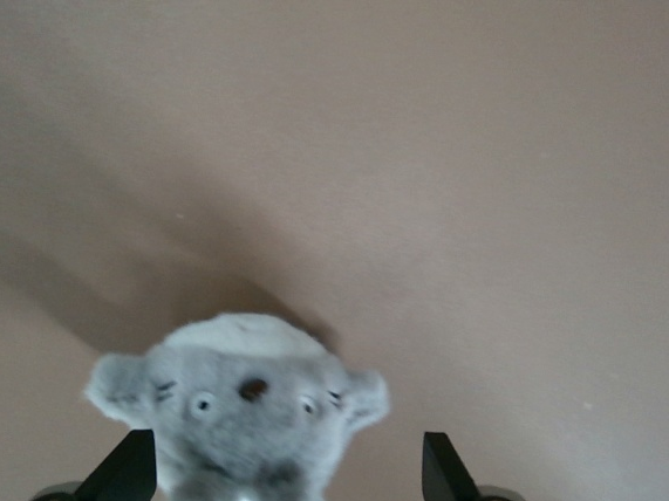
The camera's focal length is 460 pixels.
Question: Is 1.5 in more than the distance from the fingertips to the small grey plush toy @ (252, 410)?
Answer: yes

